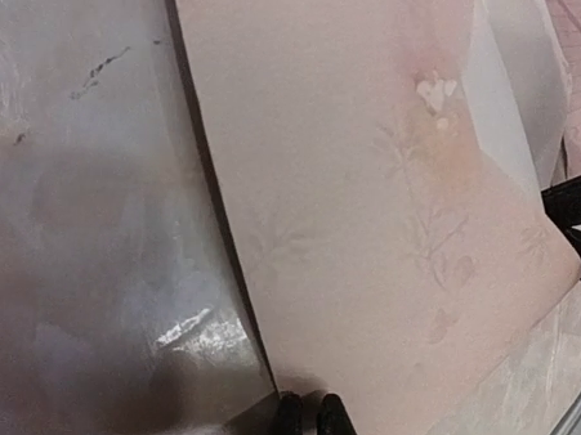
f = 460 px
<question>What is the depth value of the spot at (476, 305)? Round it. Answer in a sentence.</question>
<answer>The camera is separated from the spot at (476, 305) by 0.14 m.</answer>
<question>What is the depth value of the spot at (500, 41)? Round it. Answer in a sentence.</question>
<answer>The camera is separated from the spot at (500, 41) by 0.15 m.</answer>
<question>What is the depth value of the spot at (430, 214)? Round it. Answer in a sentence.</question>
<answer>The camera is separated from the spot at (430, 214) by 0.13 m.</answer>
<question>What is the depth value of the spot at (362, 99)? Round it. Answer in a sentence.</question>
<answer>The camera is separated from the spot at (362, 99) by 0.11 m.</answer>
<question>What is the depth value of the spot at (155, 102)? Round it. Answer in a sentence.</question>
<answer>The camera is separated from the spot at (155, 102) by 0.08 m.</answer>
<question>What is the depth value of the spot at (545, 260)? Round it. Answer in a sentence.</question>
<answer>The camera is separated from the spot at (545, 260) by 0.13 m.</answer>
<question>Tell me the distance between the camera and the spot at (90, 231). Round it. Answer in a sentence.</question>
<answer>The z-distance from the camera to the spot at (90, 231) is 0.07 m.</answer>
